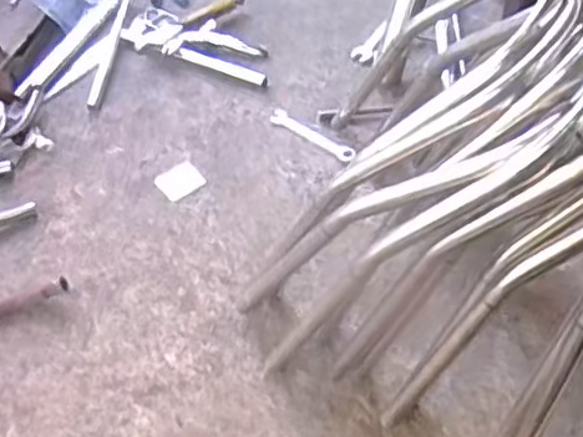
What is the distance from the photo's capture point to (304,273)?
3.280ft

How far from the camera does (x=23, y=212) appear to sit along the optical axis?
1.141 m

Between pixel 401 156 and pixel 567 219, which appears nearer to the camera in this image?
pixel 567 219

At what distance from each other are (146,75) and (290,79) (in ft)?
0.839

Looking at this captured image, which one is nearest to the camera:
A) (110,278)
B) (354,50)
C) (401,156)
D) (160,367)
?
(401,156)

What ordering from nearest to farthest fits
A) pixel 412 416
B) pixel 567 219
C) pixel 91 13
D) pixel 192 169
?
pixel 567 219
pixel 412 416
pixel 192 169
pixel 91 13

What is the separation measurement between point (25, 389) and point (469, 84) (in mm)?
638

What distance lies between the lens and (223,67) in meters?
1.300

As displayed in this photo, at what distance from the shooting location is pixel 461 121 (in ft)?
2.236

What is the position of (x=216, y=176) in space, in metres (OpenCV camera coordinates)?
(-0.112, -0.063, 1.145)

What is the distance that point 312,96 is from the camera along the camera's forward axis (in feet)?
4.064

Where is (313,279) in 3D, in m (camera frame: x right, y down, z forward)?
(0.029, 0.079, 0.999)

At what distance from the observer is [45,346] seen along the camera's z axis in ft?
3.223

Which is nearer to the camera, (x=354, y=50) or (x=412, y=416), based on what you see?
(x=412, y=416)

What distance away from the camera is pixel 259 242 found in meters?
1.058

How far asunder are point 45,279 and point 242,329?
0.292 metres

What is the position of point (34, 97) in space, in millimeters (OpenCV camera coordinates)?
(-437, -206, 1307)

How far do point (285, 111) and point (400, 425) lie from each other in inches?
22.21

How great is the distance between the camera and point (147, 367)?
3.087ft

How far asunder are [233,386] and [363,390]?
15.4 centimetres

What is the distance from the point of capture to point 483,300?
0.691 meters

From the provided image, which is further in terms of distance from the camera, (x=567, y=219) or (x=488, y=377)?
(x=488, y=377)

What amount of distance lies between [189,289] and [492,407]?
41.3 centimetres
